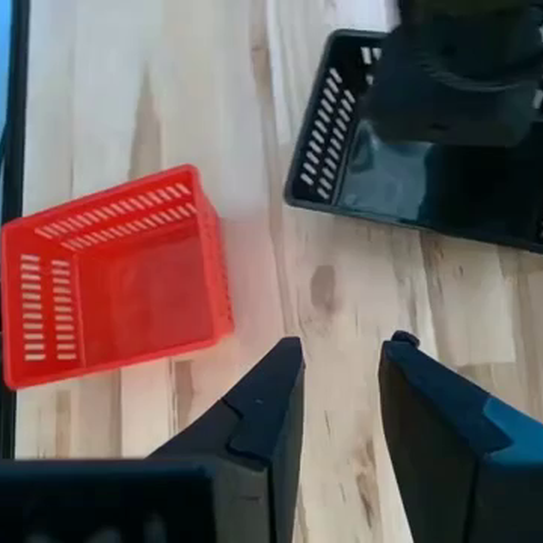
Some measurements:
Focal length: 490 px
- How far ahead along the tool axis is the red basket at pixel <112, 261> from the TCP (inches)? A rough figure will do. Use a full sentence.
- Looking down the gripper's axis, the fingertips are behind the red basket at pixel <112, 261> by 10 inches.
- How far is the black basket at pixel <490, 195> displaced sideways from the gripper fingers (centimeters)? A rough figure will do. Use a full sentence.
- The lateral move that lines the hand up with the black basket at pixel <490, 195> is 11 centimeters right.
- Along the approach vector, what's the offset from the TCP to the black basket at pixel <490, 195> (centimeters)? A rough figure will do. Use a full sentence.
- The forward distance from the fingertips along the gripper's axis to the black basket at pixel <490, 195> is 20 centimeters.
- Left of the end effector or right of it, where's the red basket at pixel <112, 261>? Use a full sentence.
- To grasp the red basket at pixel <112, 261>, the jaws have to slide left.
